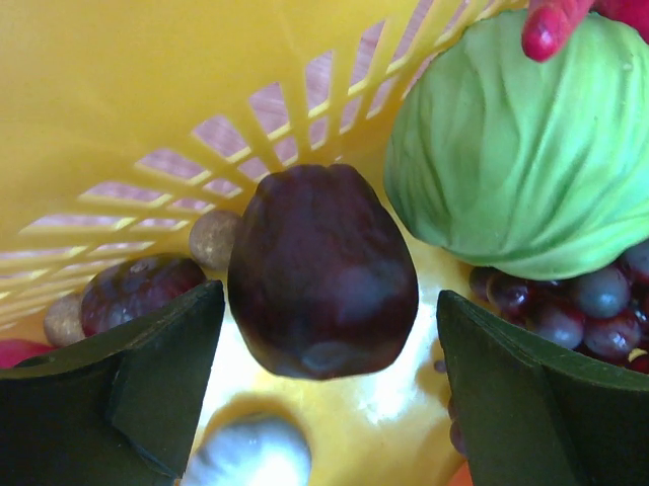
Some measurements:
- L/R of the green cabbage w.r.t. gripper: right
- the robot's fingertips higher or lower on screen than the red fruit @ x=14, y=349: higher
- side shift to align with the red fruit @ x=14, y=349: left 5 inches
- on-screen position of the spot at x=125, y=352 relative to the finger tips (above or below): below
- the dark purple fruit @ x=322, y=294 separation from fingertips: 1 inch
